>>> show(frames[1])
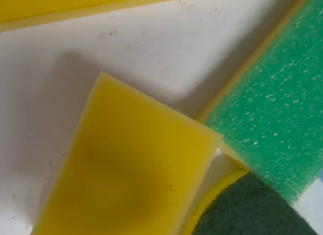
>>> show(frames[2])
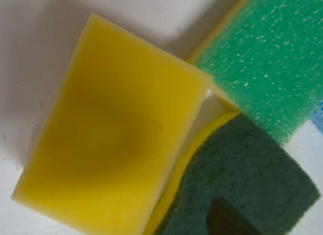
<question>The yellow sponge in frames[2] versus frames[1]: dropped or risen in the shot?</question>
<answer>risen</answer>
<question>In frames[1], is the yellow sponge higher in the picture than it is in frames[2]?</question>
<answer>no</answer>
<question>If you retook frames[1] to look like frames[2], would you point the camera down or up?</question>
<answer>down</answer>
